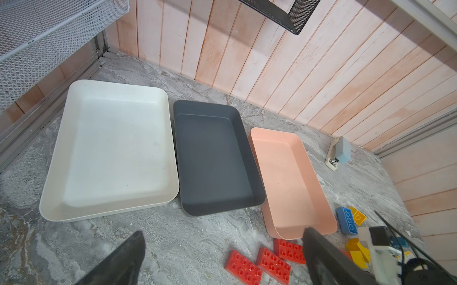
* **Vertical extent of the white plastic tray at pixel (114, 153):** 35 millimeters.
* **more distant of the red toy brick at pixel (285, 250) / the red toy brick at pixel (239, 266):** The red toy brick at pixel (285, 250).
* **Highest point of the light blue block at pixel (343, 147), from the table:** 66 millimeters.
